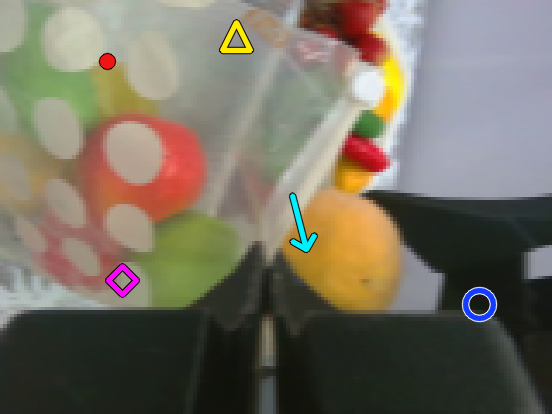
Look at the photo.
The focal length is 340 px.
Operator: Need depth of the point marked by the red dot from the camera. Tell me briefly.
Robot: The point marked by the red dot sits about 0.152 m away.
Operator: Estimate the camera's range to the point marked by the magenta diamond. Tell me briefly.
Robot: Close to 0.181 m.
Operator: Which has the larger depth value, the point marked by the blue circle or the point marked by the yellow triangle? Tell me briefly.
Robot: Farther: the point marked by the blue circle
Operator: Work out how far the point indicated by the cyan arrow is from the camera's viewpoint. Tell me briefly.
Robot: 0.157 m or so.
